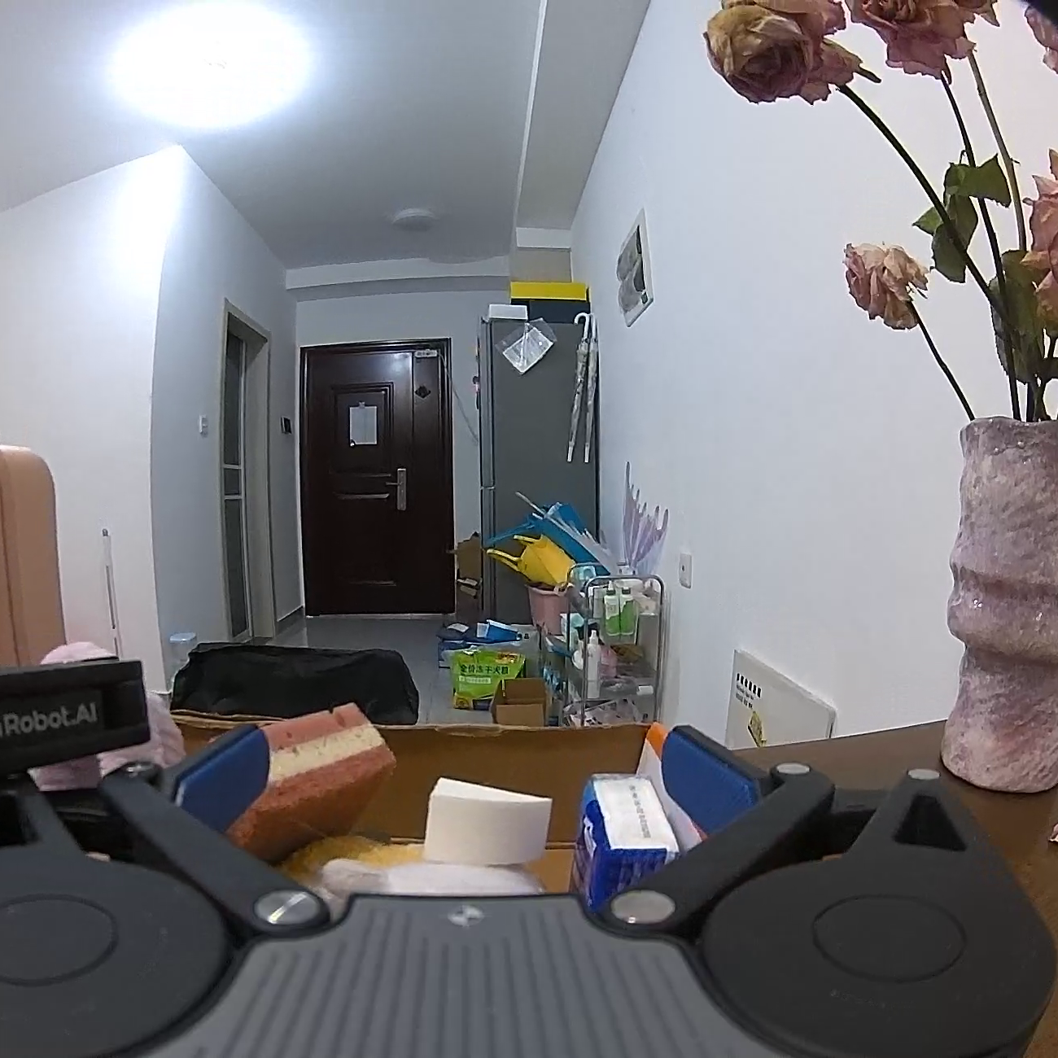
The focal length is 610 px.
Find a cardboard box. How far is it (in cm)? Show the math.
Location: (522, 699)
Opposite edges: (492, 702), (547, 702)
Span in pixels = 547 - 492 = 55 px
Real span ≈ 18.6 cm
Depth = focal length × real span / span in pixels = 610 × 18.6 / 55 = 206.3 cm
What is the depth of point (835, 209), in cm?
70.0
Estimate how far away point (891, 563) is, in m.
0.706
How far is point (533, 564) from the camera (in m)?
2.481
